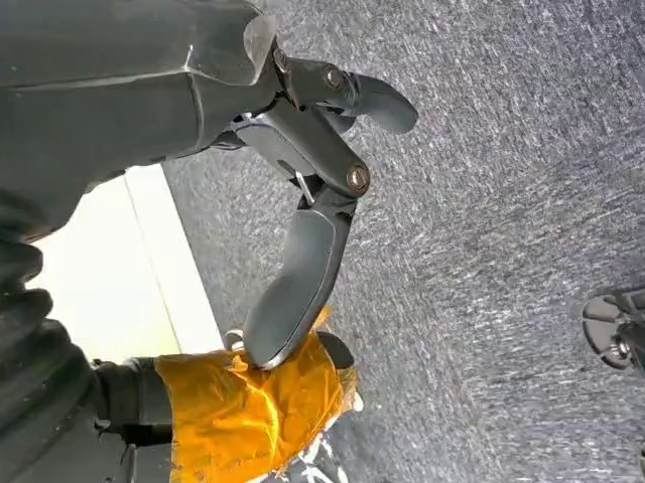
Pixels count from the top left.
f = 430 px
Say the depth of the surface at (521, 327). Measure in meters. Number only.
0.643
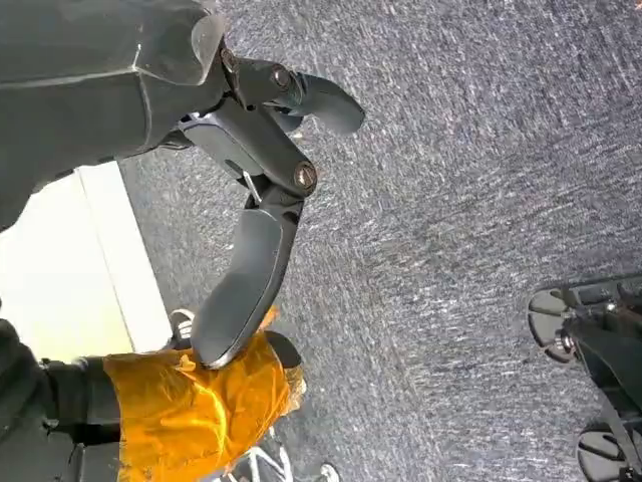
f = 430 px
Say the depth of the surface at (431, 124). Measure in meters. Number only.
0.642
